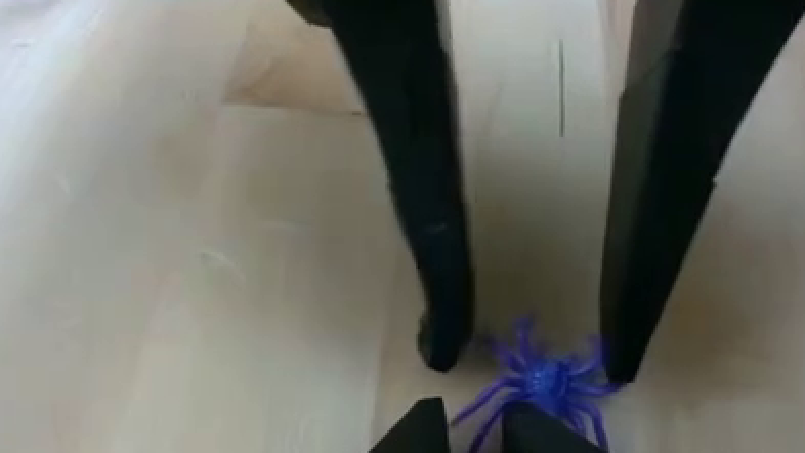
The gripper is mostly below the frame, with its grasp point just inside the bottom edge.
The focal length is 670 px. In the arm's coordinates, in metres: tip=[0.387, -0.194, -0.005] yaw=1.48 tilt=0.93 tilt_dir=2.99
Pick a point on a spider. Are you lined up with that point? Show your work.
Spider: pixel (547, 380)
Where the gripper would land if lowered straight down: (474, 436)
Gap right in the image ≈ 0.013 m
Gap up in the image ≈ 0.010 m
Image right, in the arm's axes = (cos(yaw), sin(yaw)) = (cos(1.48), sin(1.48)) = (0.091, 0.996)
Image up, in the arm's axes = (-sin(yaw), cos(yaw)) = (-0.996, 0.091)
Move = gap right × image right + gap up × image up = 0.013 × (0.091, 0.996) + 0.010 × (-0.996, 0.091) = (-0.009, 0.014) m
Target = tip + move = (0.387, -0.194) + (-0.009, 0.014) = (0.378, -0.180) m
Distance to move = √((-0.009)² + 0.014²) = 0.017 m
Lined up (within 0.02 m)? 0.017 < 0.02, so yes
